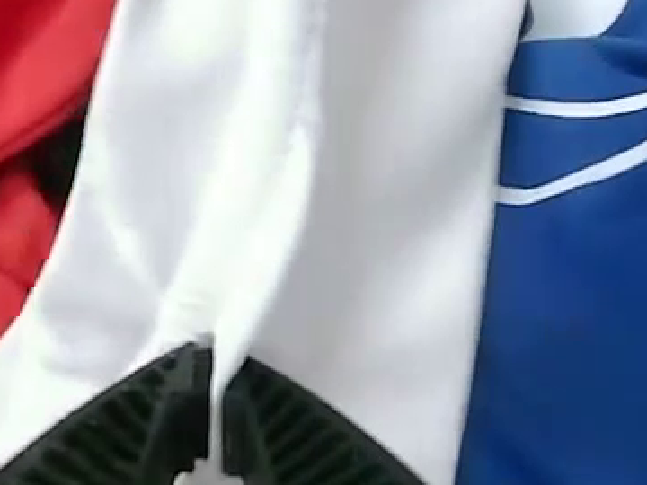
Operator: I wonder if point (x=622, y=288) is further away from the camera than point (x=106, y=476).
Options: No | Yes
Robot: Yes
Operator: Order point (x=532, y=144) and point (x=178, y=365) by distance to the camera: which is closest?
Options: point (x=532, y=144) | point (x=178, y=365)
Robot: point (x=178, y=365)
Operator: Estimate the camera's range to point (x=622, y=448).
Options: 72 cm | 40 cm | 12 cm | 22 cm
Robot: 22 cm
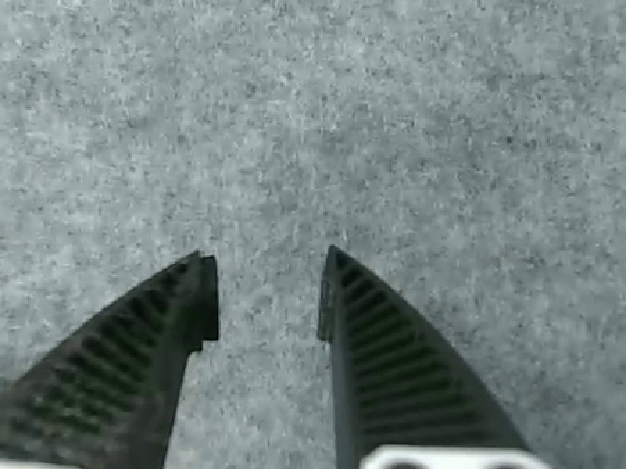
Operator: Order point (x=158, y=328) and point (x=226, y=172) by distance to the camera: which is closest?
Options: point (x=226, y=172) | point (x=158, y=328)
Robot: point (x=158, y=328)
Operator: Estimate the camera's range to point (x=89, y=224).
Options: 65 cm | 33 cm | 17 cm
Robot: 17 cm
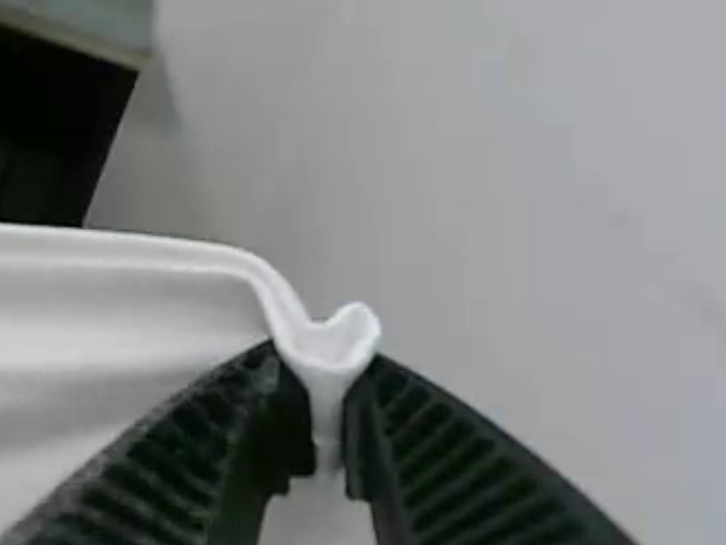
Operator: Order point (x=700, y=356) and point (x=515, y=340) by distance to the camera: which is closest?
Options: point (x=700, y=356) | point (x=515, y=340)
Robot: point (x=700, y=356)
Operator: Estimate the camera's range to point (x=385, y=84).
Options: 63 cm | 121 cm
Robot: 121 cm
